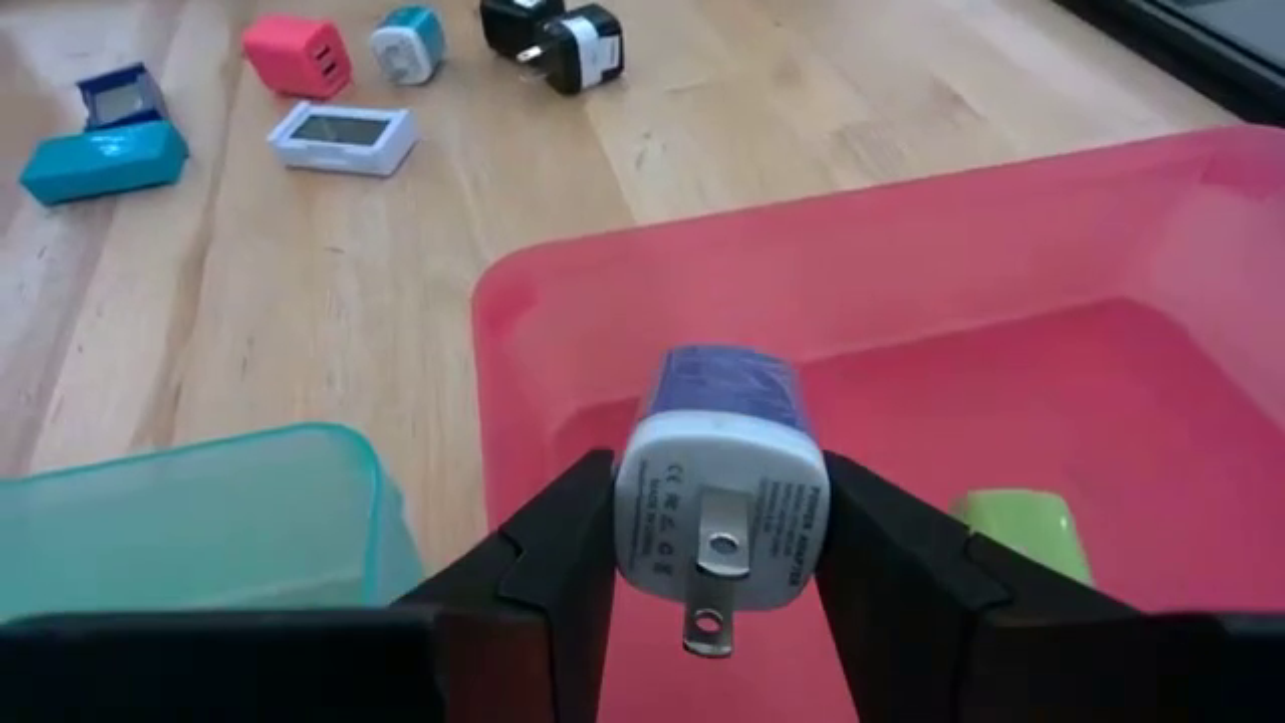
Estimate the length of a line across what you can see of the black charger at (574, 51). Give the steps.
Physical size ≈ 5.0 cm
Opposite edges: (535, 67), (621, 34)
Size in the image = √((621 − 535)² + (67 − 34)²) = 92 px
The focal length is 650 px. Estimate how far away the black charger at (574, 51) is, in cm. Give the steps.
Depth = focal length × physical size ÷ size in the image = 650 × 5.0 ÷ 92 = 35.3 cm
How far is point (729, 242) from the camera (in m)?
0.189
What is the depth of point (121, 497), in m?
0.149
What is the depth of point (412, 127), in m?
0.326
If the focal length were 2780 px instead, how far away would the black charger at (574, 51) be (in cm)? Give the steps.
Depth = focal length × physical size ÷ size in the image = 2780 × 5.0 ÷ 92 = 151.1 cm
